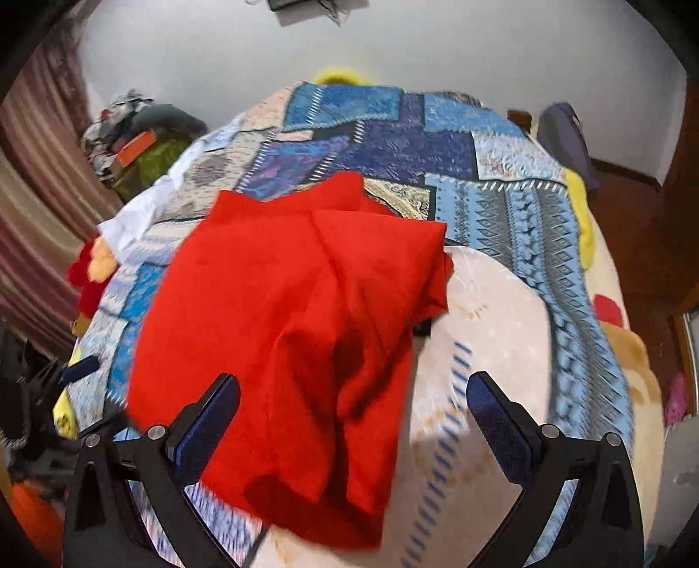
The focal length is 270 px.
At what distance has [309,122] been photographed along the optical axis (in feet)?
1.595

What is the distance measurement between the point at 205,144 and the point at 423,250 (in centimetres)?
75.7

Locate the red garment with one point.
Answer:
(297, 331)

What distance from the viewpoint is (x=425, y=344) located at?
0.626ft

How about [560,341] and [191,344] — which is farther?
[191,344]

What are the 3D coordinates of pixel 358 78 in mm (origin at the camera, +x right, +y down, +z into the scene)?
(32, -1046, 986)

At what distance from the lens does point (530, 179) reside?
250 millimetres

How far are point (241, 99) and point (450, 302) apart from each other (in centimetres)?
158.6

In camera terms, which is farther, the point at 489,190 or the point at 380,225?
the point at 489,190

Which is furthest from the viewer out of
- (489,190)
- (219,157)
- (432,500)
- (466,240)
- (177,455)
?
(219,157)

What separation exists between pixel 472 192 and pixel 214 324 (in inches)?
11.62

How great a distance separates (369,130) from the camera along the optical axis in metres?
0.436

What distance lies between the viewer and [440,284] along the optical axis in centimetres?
18.6

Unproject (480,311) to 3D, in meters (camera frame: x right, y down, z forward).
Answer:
(0.095, 0.013, 0.181)

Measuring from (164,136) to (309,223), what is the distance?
1637 millimetres

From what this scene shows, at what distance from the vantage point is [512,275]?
184 mm

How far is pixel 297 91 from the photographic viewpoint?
50.2cm

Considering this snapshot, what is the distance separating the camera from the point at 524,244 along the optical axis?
22.4cm
